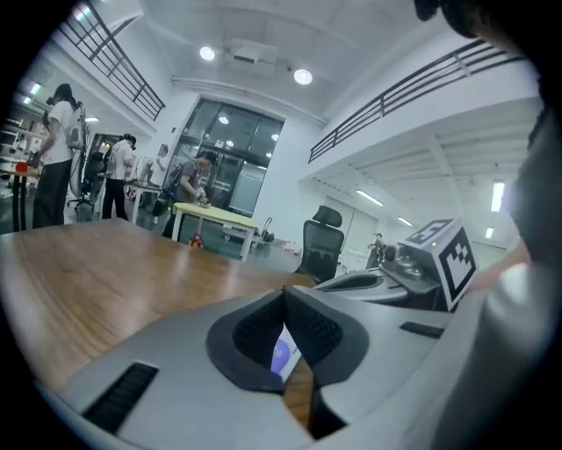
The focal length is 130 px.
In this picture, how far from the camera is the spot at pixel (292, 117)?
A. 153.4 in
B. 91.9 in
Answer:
A.
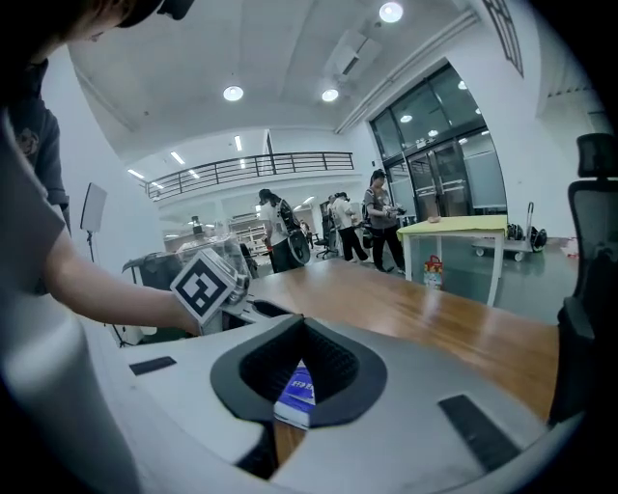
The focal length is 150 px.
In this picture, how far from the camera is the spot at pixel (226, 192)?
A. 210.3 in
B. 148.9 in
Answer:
B.
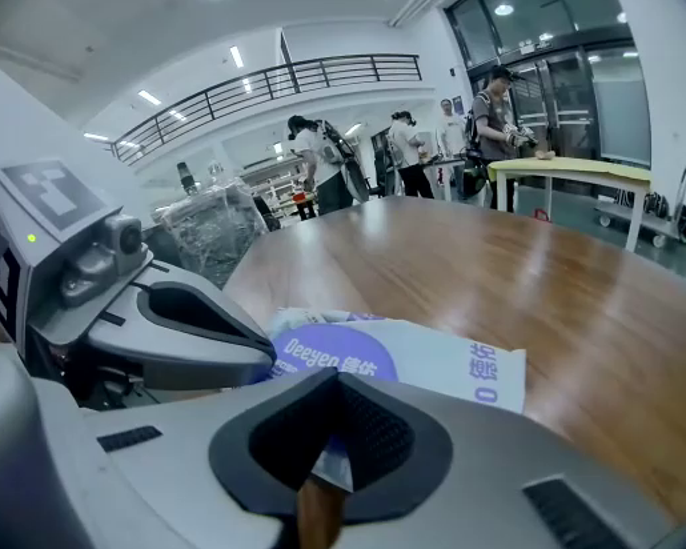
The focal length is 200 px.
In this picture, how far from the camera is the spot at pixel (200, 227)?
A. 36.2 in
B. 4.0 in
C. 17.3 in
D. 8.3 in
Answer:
A.
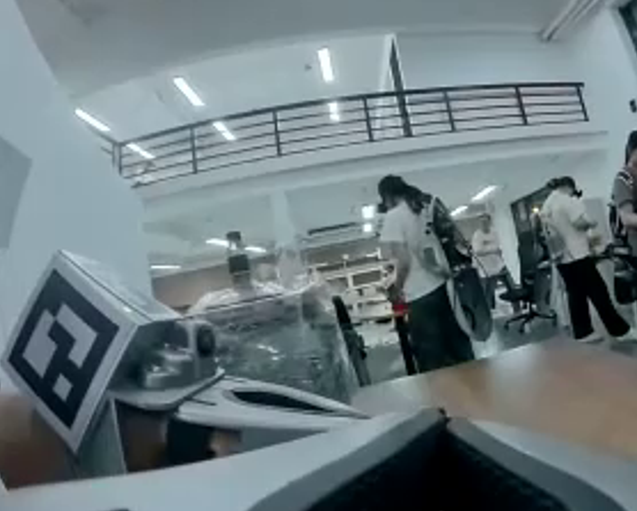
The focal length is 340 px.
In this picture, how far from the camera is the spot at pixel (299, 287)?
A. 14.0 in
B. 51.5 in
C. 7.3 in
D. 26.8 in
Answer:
B.
